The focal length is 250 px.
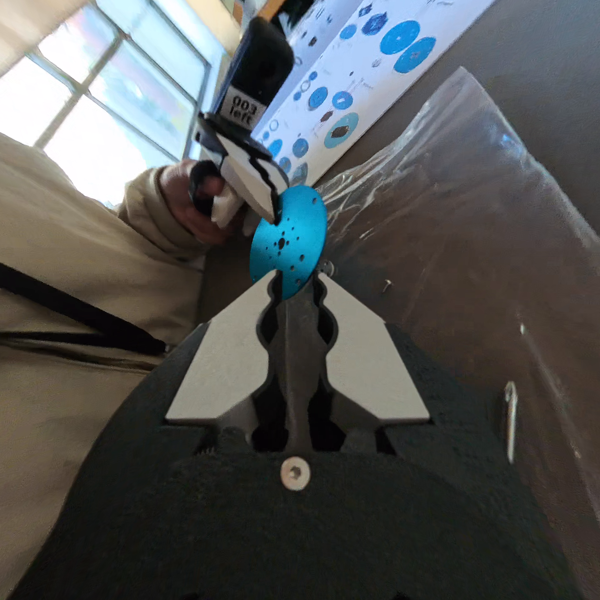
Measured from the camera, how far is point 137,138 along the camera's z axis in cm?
236.3

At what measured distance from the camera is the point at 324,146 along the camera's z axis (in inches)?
10.44

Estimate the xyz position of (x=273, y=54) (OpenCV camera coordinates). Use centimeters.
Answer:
(-2.3, -21.1, 21.6)

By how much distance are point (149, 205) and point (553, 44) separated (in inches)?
13.94

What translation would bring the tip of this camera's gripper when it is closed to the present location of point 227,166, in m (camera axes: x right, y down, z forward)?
(-0.054, -0.086, 0.038)

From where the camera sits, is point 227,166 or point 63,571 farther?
point 227,166

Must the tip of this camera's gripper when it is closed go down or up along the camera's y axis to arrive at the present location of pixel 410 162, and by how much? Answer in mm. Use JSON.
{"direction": "up", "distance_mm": 86}

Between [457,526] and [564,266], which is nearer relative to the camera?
[457,526]

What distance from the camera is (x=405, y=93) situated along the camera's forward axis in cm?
21.3

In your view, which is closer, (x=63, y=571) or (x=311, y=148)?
(x=63, y=571)

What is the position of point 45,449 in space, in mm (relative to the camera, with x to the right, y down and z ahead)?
(-175, 103, 173)

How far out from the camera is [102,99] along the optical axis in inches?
86.30

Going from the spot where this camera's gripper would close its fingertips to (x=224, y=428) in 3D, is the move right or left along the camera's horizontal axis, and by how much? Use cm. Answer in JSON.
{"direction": "left", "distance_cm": 1.8}

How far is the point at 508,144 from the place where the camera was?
0.143m

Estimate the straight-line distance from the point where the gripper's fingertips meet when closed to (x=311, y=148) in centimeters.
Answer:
20.0

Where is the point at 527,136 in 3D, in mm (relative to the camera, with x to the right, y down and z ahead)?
(124, -90, 138)

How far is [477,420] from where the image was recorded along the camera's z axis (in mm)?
63

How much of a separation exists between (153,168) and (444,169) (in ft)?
1.000

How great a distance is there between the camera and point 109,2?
2.598 m

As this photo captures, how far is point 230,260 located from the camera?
0.315 metres

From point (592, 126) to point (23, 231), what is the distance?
385 mm

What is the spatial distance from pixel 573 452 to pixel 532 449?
0.037ft

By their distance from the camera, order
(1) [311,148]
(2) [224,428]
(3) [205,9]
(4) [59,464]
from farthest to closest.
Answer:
1. (3) [205,9]
2. (1) [311,148]
3. (4) [59,464]
4. (2) [224,428]

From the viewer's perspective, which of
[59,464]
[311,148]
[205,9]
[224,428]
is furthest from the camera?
[205,9]

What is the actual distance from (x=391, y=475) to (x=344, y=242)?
17.1cm

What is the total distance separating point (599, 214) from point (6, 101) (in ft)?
9.278

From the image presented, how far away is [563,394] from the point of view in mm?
97
